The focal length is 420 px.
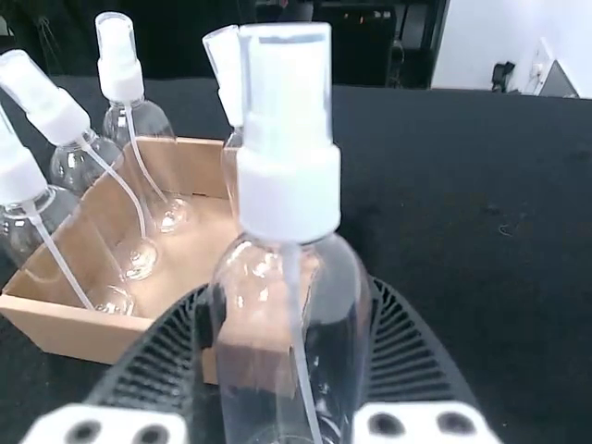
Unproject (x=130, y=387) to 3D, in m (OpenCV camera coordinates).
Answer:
(-0.032, 0.034, 0.085)

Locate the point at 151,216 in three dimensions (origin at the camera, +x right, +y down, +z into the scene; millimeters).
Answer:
(-101, -1, 304)

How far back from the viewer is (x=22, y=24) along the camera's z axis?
1.848ft

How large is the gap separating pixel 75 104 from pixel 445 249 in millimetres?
232

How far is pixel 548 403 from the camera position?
0.682 feet

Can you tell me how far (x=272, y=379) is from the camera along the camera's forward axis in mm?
109

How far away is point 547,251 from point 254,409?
23.6 centimetres

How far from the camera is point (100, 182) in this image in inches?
9.45

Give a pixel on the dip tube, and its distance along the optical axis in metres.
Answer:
(300, 370), 0.107 metres

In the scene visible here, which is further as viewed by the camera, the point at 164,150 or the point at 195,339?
the point at 164,150

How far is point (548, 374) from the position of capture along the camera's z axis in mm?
218

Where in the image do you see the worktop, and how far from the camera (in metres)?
[481,214], 0.297 metres

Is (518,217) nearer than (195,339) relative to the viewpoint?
No

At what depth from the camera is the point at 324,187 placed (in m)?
0.096

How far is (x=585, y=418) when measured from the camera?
0.201 metres

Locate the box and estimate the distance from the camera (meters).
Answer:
(66, 319), 0.200 meters

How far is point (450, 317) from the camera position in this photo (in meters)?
0.244

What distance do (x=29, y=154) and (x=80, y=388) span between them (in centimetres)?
13.0

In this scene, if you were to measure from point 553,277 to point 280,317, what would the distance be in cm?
22.5

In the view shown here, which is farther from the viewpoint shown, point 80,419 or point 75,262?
point 75,262
